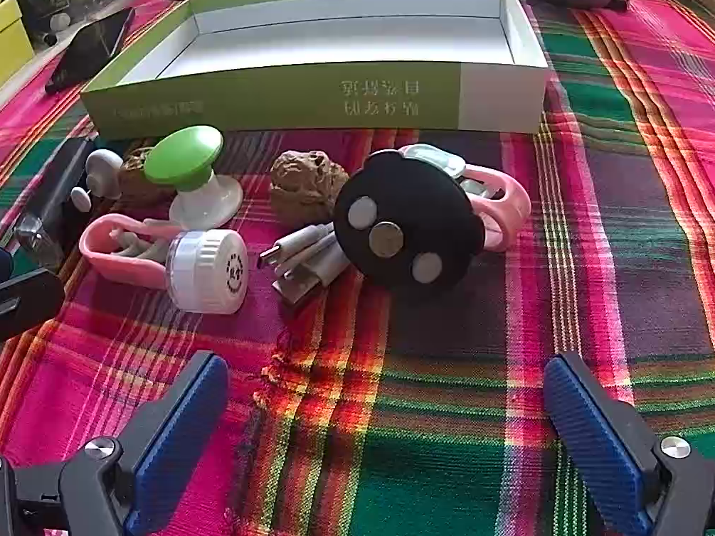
[request] Find the distance between the round black toy at (406, 226) and the green-capped plastic knob at (181, 161). Answer in a sentence.
[reply] A string stretched from the round black toy at (406, 226) to the green-capped plastic knob at (181, 161) would measure 0.09 m.
[request] Do you know how wide the round black toy is? Tell me briefly.
[reply] For the round black toy, the width is 0.05 m.
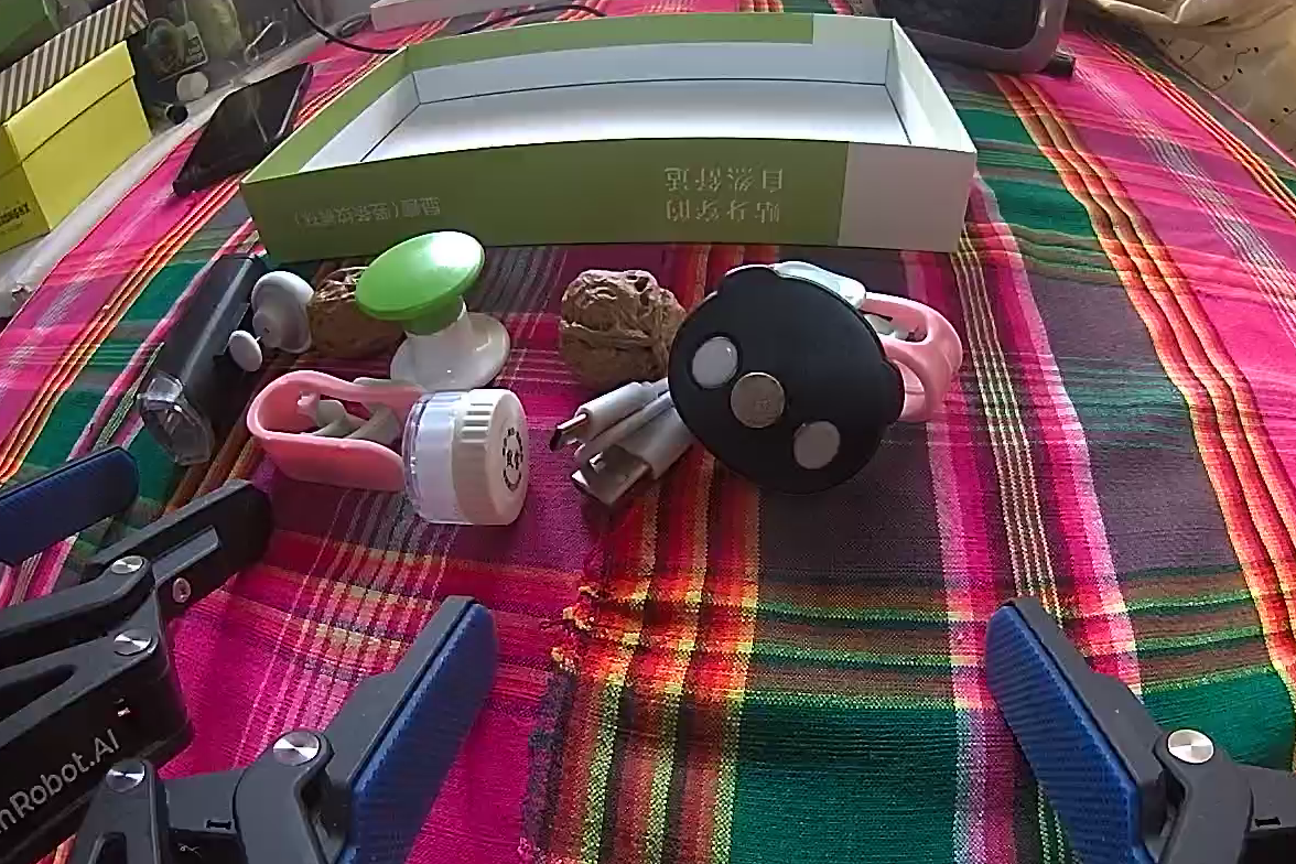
[request] Find the distance between the shallow green-and-white cardboard box at (547, 151) and the round black toy at (779, 375). Answer in a sentence.
[reply] A string stretched from the shallow green-and-white cardboard box at (547, 151) to the round black toy at (779, 375) would measure 0.10 m.
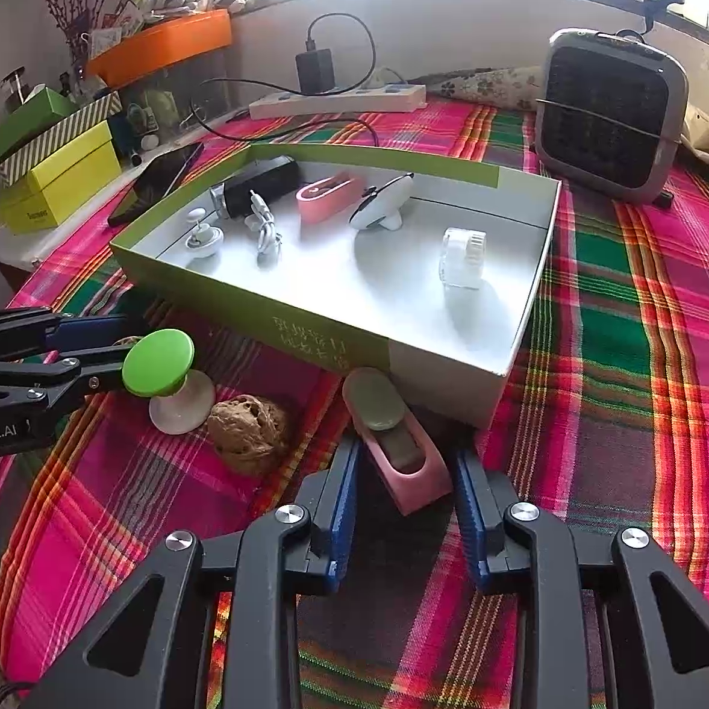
[request] Find the distance between the pink clip at (321, 200) and the plaid cloth at (676, 398). Answer in a sentence.
[reply] A string stretched from the pink clip at (321, 200) to the plaid cloth at (676, 398) would measure 0.22 m.
